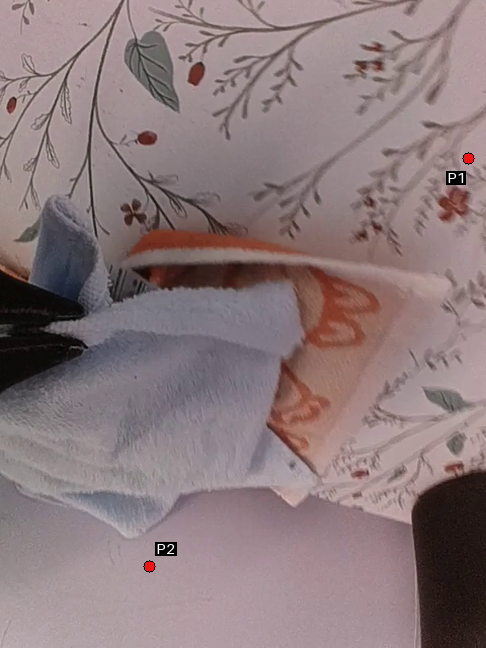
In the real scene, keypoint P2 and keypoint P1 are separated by 0.310 m, point to point.
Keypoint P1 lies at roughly 0.094 m from the camera.
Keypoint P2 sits 0.213 m from the camera.
